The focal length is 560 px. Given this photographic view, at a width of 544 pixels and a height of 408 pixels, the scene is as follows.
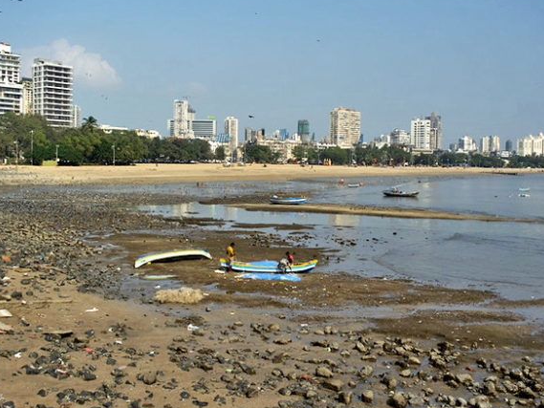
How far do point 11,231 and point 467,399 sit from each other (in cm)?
2428

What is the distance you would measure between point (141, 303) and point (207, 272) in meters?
5.27

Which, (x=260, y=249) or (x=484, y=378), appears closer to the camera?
(x=484, y=378)

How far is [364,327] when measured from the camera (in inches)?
619

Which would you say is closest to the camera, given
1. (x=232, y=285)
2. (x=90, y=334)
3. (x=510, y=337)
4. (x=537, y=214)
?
(x=90, y=334)

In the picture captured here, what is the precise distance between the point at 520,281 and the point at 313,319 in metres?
12.4

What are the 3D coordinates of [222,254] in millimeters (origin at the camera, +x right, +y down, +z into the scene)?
(-2395, 2439, 26780)

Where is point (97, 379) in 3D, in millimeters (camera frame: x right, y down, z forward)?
(-3257, 3275, 10304)

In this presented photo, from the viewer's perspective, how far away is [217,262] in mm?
24015

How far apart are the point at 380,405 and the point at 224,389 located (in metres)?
2.95

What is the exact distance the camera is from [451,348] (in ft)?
46.3

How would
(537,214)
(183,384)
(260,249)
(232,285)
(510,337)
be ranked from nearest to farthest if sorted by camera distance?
(183,384) → (510,337) → (232,285) → (260,249) → (537,214)

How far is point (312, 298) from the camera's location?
743 inches

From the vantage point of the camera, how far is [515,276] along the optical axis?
83.2 ft

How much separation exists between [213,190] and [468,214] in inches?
1341

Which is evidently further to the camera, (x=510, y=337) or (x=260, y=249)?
(x=260, y=249)

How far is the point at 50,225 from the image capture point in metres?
32.4

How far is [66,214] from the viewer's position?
39.2 m

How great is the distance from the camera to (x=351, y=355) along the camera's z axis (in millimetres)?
13110

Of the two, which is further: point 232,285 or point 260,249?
point 260,249

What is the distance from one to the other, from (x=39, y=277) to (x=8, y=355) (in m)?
7.70

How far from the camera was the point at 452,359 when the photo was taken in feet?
43.5

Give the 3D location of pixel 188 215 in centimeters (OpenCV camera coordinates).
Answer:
(-659, 91, 4397)
